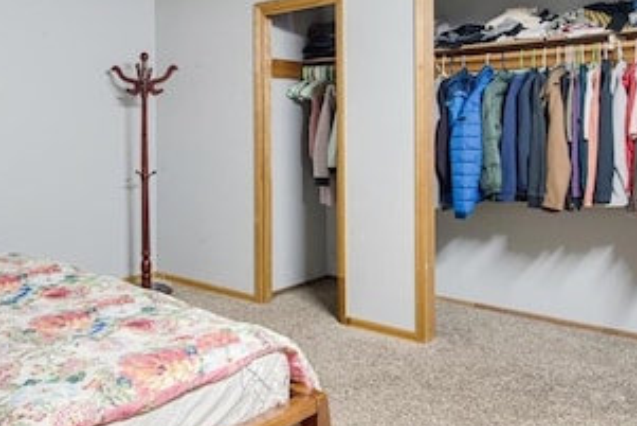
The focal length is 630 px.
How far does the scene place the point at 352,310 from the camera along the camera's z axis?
4075 mm

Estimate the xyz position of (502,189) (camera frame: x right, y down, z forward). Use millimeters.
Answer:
(995, -158, 3902)

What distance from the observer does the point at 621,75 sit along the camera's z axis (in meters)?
3.60

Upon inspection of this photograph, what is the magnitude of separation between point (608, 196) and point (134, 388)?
282cm

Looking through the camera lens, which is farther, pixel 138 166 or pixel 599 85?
pixel 138 166

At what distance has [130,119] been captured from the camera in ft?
15.4

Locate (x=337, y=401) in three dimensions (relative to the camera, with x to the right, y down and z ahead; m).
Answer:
(0.05, 0.80, 2.96)

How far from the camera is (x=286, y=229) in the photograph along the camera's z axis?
15.6ft

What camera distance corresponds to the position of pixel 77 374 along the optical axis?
5.44 feet

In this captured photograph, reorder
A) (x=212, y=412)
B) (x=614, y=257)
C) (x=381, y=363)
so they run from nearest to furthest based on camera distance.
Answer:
(x=212, y=412) → (x=381, y=363) → (x=614, y=257)

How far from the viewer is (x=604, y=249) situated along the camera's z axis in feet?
13.9

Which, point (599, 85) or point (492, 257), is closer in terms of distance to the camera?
point (599, 85)

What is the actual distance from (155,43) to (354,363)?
2882 mm

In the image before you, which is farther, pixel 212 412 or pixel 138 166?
pixel 138 166

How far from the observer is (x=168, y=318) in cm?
217

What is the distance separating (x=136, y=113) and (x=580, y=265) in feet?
10.4

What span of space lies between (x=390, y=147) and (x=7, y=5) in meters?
2.62

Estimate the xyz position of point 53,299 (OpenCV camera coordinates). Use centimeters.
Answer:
(-103, 34, 235)

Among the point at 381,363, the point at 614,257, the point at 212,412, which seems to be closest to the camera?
the point at 212,412

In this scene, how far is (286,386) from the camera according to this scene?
213cm

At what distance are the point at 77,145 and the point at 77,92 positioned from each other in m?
0.39

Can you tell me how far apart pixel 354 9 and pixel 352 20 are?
0.21 ft

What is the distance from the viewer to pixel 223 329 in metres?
2.09
